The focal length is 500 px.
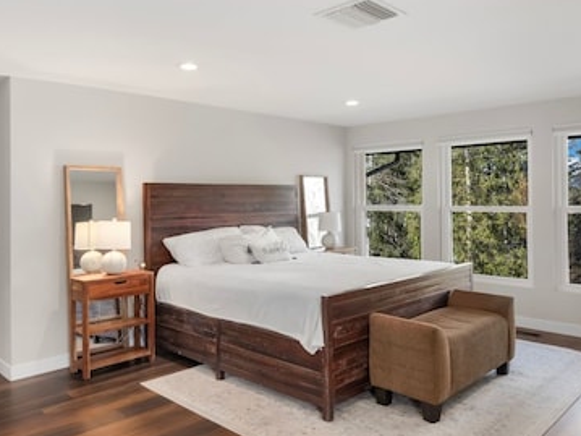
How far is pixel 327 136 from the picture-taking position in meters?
6.70

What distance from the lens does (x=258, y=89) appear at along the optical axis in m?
4.50

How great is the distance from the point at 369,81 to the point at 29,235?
3080 mm

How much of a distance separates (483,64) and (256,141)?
2747mm

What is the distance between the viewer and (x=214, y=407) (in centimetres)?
338

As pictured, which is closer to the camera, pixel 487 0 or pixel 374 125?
pixel 487 0

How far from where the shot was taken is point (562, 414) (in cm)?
329

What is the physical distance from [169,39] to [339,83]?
1.74m

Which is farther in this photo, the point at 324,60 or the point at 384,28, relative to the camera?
the point at 324,60

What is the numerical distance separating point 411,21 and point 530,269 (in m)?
3.59

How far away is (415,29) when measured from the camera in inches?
115

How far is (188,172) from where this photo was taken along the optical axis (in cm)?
505

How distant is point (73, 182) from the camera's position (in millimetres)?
4182

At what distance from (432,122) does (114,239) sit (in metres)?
3.96

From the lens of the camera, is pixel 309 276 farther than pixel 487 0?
Yes

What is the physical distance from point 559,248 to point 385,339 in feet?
9.40

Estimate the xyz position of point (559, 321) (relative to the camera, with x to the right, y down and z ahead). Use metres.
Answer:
(2.71, 1.04, 5.19)

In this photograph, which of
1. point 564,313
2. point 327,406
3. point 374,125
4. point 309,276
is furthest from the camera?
point 374,125

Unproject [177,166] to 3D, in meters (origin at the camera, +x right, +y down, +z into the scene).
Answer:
(-1.13, -0.52, 4.94)

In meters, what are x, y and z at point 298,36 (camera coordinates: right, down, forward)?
(0.05, -1.11, 3.01)

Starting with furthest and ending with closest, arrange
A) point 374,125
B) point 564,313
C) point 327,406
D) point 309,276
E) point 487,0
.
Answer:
1. point 374,125
2. point 564,313
3. point 309,276
4. point 327,406
5. point 487,0

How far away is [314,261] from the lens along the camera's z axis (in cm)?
482

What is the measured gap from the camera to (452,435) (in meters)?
3.00
